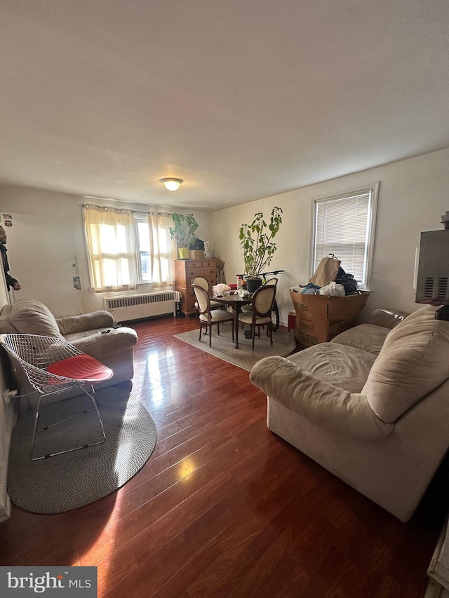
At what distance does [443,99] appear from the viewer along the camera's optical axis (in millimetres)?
1671

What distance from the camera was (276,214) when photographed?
427 centimetres

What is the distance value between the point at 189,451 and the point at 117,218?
4.19 m

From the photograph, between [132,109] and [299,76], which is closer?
[299,76]

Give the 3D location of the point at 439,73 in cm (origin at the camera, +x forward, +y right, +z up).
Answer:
(142, 130, 137)

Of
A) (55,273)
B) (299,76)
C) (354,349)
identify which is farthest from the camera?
(55,273)

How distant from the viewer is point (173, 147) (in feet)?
7.63

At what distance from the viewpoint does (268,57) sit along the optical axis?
1275 millimetres

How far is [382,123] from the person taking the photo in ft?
6.42

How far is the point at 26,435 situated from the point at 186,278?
3636mm

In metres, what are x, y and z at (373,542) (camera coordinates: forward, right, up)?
(1.09, 0.69, -1.13)

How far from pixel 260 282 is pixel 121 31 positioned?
115 inches

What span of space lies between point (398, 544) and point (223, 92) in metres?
2.68

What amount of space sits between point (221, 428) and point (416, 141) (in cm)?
326

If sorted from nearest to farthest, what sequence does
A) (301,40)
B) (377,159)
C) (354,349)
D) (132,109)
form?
(301,40) < (132,109) < (354,349) < (377,159)

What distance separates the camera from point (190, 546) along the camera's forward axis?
1.09 meters

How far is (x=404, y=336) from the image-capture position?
51.8 inches

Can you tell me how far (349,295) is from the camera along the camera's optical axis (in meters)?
3.00

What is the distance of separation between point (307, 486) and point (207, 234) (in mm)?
5295

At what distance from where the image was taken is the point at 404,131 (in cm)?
212

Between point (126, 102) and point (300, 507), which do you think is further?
point (126, 102)

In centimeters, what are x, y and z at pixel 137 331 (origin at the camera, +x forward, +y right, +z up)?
(433, -161, -61)
